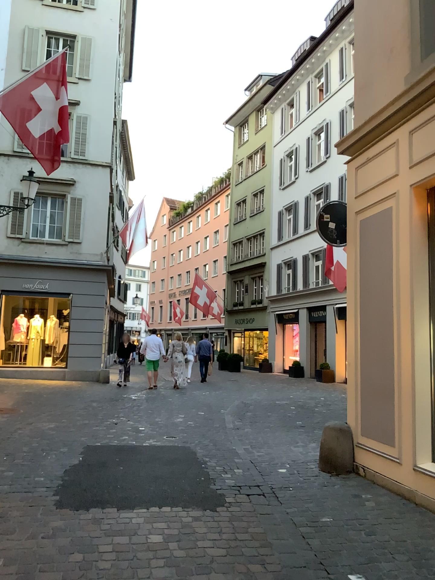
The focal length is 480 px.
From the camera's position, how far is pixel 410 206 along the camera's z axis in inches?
175

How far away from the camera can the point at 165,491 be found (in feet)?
13.5

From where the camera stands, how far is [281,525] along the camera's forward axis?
139 inches

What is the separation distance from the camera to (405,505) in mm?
3969

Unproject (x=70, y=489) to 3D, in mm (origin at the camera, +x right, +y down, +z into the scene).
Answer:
(-1247, 1753, 4109)

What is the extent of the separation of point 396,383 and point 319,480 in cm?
115

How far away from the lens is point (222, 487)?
14.0 ft

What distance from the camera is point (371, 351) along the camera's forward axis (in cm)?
487

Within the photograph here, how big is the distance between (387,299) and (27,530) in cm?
353

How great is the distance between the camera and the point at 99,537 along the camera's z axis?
10.6 feet

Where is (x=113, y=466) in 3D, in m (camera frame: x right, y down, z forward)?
(-1.02, 1.80, 4.75)

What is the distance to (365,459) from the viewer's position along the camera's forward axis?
4730mm

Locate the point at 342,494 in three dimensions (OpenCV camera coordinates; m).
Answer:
(1.09, 1.82, 4.18)

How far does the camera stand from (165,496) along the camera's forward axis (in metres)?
4.03
